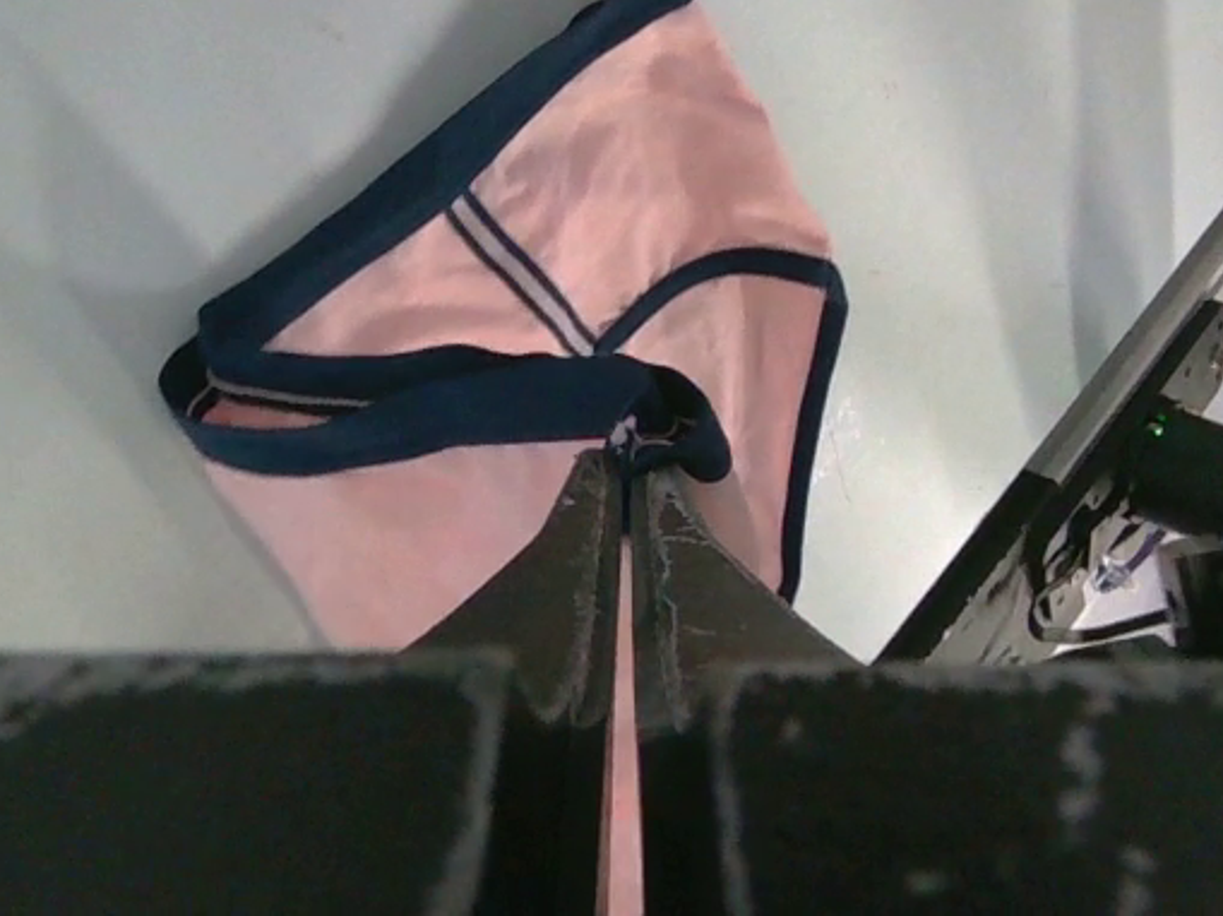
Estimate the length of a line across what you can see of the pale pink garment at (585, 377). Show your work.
True size ≈ 17.3 cm
Edge pixels: (308, 606), (802, 200)
Size in pixels = √((802 − 308)² + (606 − 200)²) = 639 px
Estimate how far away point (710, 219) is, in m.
0.286
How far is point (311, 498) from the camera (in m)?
0.225
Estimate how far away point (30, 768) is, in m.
0.033
